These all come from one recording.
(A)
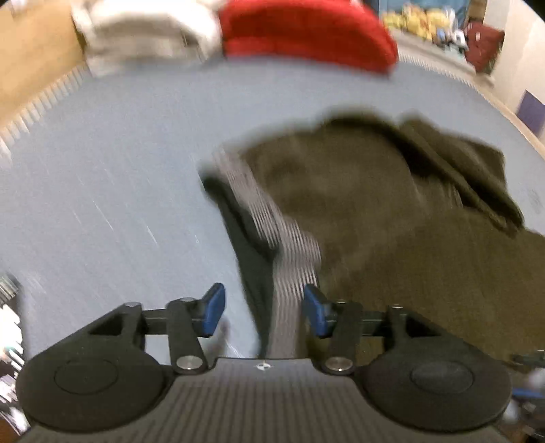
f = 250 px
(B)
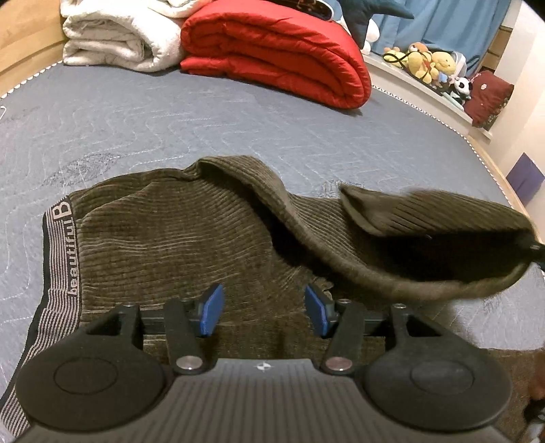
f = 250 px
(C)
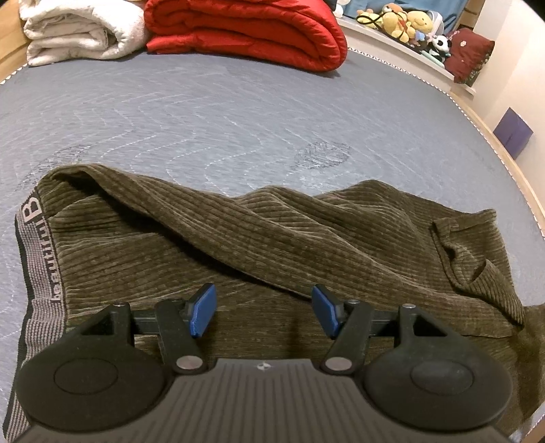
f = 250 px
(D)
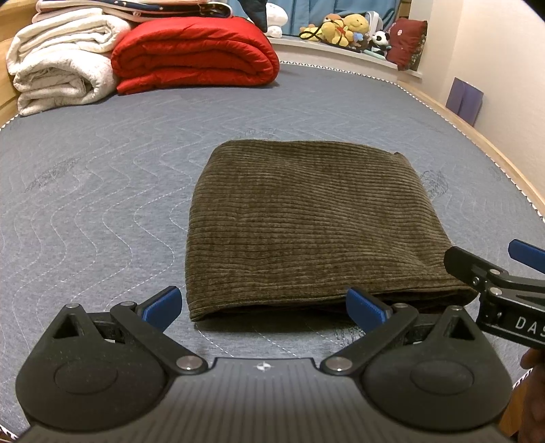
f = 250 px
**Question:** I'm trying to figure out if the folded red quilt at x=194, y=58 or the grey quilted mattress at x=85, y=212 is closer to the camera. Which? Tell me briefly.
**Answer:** The closer one is the grey quilted mattress.

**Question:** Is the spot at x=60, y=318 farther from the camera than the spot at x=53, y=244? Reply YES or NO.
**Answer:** NO

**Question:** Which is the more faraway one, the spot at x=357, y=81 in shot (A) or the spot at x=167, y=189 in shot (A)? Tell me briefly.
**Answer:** The more distant is the spot at x=357, y=81 in shot (A).

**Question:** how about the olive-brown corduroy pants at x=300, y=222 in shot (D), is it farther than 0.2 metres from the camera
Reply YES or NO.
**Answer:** YES

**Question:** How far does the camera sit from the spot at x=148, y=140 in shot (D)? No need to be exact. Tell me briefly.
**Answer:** I'd estimate 0.47 metres.

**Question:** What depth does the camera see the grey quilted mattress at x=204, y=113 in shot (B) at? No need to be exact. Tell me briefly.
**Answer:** I'd estimate 0.50 metres.

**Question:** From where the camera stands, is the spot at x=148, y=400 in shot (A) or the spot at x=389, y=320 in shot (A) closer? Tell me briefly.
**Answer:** That would be the spot at x=148, y=400 in shot (A).

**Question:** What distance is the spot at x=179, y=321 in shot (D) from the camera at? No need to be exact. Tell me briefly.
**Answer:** Approximately 0.23 metres.

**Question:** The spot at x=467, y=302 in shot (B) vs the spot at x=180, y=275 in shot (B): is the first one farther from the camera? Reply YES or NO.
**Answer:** YES

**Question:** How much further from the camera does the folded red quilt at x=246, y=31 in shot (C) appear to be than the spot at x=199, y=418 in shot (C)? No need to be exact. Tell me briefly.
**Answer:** It's 0.48 metres deeper.

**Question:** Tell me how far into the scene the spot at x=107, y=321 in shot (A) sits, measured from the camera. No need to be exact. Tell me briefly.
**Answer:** 0.07 metres from the camera.

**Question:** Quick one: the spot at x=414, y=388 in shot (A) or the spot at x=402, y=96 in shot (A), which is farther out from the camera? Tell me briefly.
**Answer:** The spot at x=402, y=96 in shot (A) is further.

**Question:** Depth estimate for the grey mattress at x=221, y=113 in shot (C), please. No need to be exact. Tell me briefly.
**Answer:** 0.41 metres.

